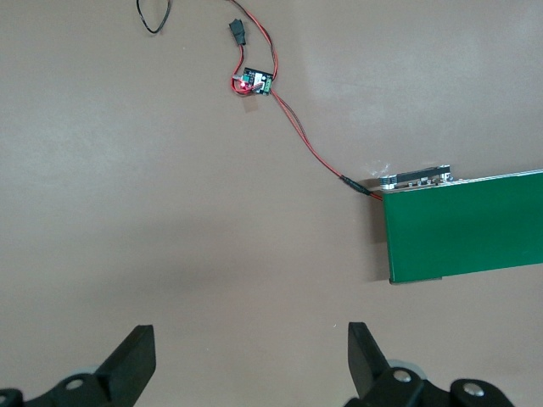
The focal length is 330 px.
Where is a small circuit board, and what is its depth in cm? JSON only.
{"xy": [253, 76], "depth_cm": 54.1}
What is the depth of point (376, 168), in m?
0.573
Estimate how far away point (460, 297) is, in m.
0.609
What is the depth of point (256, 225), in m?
0.595
